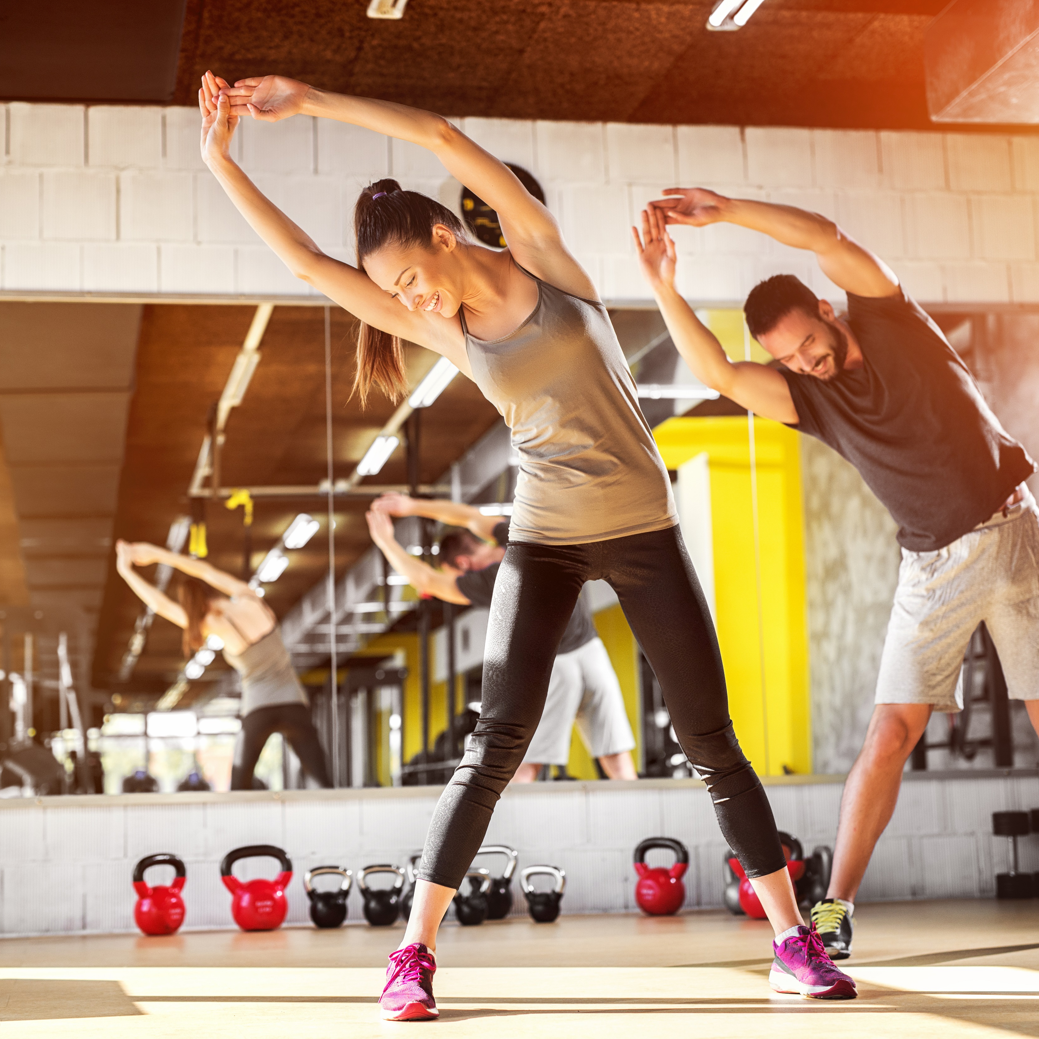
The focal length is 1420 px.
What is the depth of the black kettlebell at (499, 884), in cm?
442.2
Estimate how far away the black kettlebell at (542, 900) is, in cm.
435.5
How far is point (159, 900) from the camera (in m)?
4.219
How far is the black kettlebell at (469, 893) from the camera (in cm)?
431.2
